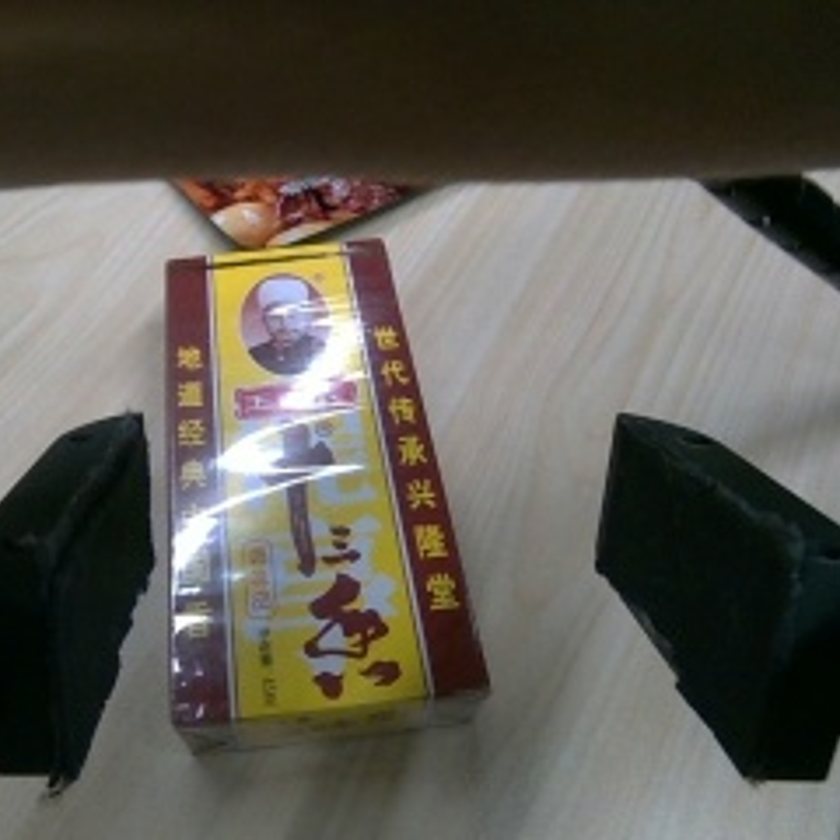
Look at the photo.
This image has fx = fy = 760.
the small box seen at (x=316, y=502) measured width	5.6 centimetres
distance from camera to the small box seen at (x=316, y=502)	15.8 centimetres
